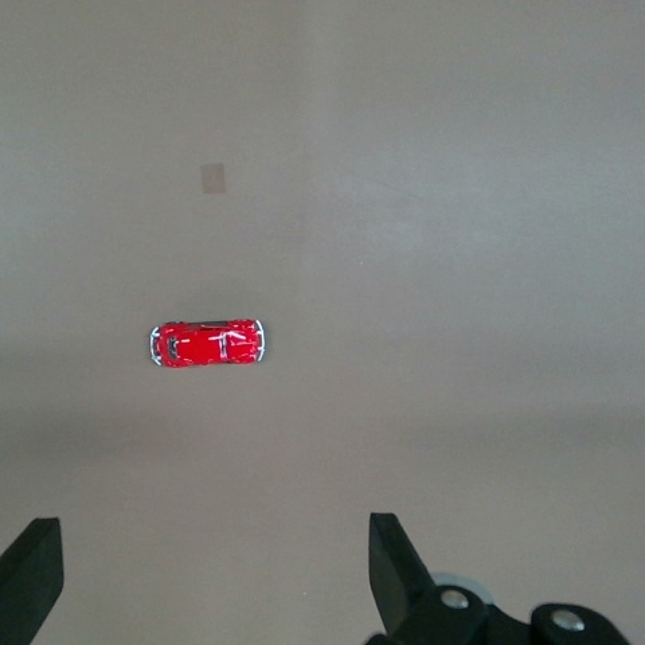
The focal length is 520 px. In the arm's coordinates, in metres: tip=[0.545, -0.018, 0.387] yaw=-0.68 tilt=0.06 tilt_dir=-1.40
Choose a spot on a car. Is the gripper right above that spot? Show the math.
Car: at (212, 341)
Going straight down, the gripper lands at: (223, 342)
Error right in the image ≈ -0.010 m
Error up in the image ≈ 0.002 m
Image right, in the arm's axes = (cos(yaw), sin(yaw)) = (cos(-0.68), sin(-0.68)) = (0.778, -0.629)
Image up, in the arm's axes = (-sin(yaw), cos(yaw)) = (0.629, 0.778)
Move = error right × image right + error up × image up = -0.010 × (0.778, -0.629) + 0.002 × (0.629, 0.778) = (-0.007, 0.008) m
Target = tip + move = (0.545, -0.018) + (-0.007, 0.008) = (0.538, -0.010) m
Distance to move = √((-0.007)² + 0.008²) = 0.011 m
Lined up (within 0.02 m)? 0.011 < 0.02, so yes
